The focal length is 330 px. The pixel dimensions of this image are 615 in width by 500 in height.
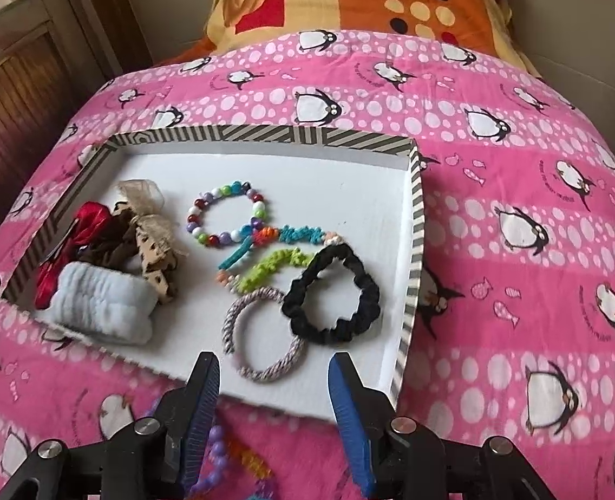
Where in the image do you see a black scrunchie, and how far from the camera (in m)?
(332, 297), 0.220 m

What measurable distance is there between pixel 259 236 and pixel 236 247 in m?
0.021

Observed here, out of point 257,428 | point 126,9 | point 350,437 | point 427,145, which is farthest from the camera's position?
point 126,9

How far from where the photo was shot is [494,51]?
15.15 inches

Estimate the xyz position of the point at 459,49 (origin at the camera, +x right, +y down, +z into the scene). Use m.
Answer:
(0.217, -0.279, 0.367)

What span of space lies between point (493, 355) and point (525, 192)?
16.8 centimetres

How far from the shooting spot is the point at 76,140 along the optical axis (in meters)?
0.372

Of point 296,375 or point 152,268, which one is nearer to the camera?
point 296,375

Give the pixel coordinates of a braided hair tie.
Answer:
(265,335)

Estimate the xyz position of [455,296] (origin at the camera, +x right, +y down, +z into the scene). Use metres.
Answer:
(0.104, 0.030, 0.216)

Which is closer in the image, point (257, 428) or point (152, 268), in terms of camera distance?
point (257, 428)

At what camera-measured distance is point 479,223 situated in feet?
0.825

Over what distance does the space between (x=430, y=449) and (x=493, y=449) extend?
19 millimetres

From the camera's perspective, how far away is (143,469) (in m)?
0.054

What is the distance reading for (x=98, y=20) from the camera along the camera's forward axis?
0.506 metres

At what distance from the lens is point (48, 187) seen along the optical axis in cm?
32.8

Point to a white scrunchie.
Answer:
[102, 304]

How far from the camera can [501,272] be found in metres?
0.224

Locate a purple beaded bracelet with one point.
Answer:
[235, 480]

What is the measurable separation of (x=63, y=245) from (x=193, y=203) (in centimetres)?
12.4

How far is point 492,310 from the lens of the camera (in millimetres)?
207
